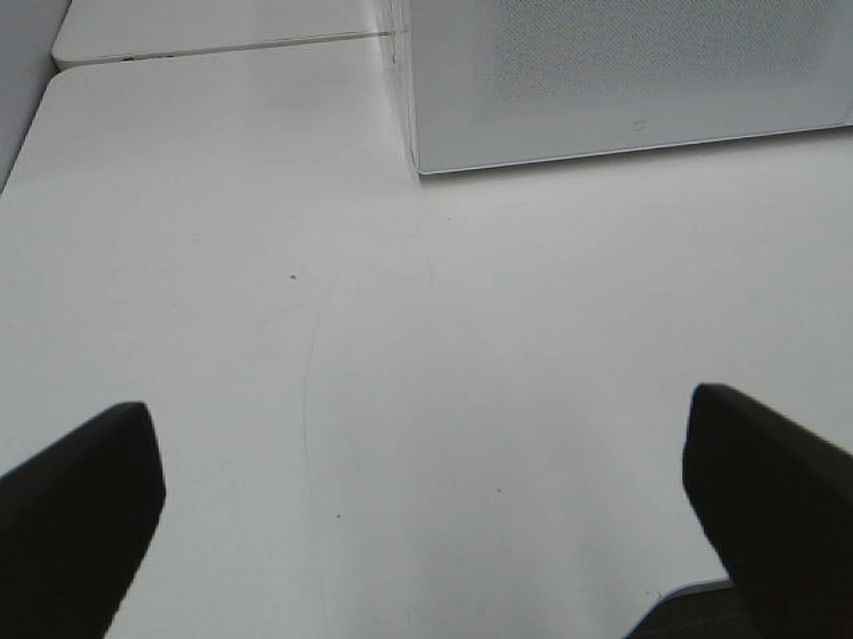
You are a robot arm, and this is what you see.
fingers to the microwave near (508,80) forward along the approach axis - 38.1 centimetres
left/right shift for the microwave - 6.5 centimetres right
